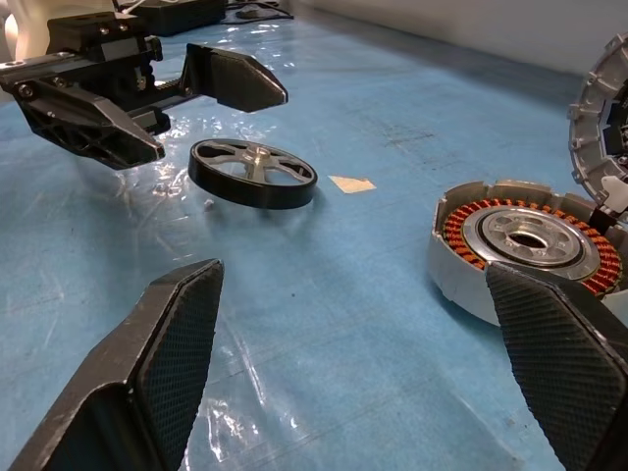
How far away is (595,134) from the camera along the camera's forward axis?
196mm

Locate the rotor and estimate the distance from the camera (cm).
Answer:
[254, 173], 26.0 cm

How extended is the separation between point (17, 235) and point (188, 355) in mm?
249

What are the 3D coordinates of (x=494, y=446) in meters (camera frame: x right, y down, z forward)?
(0.069, 0.080, 0.145)

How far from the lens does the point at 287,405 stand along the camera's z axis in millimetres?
160

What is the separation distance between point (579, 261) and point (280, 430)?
6.01 inches

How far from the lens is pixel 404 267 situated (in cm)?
22.8

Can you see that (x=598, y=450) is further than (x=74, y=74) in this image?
No

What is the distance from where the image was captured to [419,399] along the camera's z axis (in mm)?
161

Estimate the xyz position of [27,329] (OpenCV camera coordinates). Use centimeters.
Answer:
(-14.2, 4.7, 19.3)

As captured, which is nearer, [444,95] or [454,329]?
[454,329]

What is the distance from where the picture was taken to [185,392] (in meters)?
0.075

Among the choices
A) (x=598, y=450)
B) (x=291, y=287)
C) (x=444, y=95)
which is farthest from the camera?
(x=444, y=95)

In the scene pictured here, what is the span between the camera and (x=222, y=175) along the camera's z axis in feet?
0.788

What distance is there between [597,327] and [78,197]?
0.320 metres

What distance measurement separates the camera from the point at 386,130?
1.274 ft

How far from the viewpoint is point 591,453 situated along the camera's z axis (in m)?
0.064

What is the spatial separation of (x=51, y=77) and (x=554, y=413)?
0.221m
